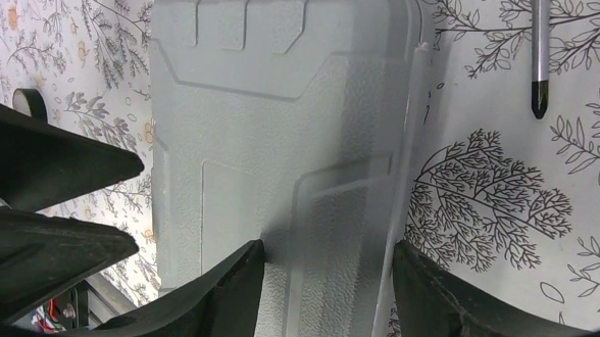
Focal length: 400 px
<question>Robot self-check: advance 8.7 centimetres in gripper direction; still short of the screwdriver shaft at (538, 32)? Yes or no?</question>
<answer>no</answer>
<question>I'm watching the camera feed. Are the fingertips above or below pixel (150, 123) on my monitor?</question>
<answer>below</answer>
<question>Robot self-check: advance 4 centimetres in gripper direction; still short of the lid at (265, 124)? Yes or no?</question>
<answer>no</answer>
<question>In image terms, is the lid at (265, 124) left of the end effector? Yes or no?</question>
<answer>yes</answer>
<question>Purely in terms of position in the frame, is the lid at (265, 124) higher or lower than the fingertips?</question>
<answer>higher</answer>
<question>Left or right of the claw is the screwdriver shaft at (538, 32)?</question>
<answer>right</answer>
